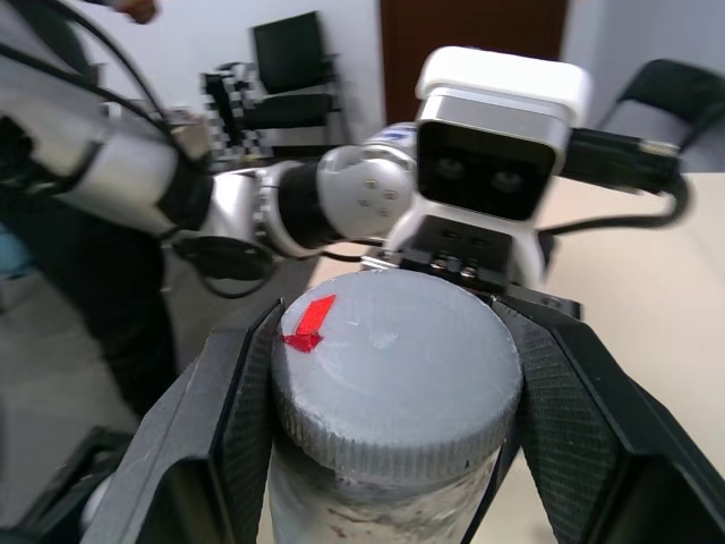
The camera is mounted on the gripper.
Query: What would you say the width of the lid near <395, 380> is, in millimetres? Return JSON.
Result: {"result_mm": 44}
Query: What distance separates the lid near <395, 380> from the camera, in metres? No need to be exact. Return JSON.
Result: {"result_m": 0.08}
